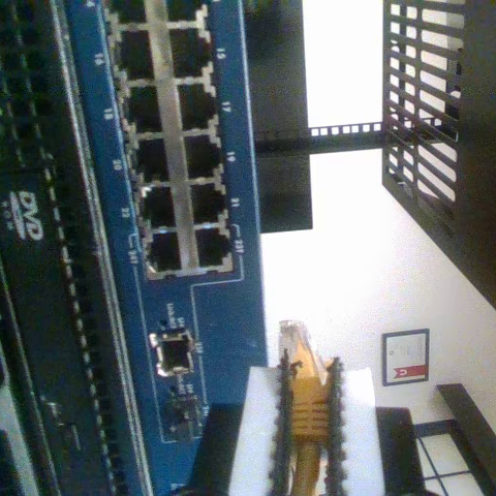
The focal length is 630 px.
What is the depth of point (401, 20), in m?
0.54
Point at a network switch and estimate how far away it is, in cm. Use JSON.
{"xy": [211, 331], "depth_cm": 20.0}
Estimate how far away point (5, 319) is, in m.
0.17
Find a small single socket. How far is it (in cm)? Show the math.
Position in the image: (174, 352)
Opposite edges: (156, 355), (195, 346)
Size in the image = sqrt((195 - 156)^2 + (355 - 346)^2) = 40 px
Physical size: about 1.2 cm
Depth = focal length * physical size / size in the image = 630 * 1.2 / 40 = 18.9 cm
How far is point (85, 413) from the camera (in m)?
0.19
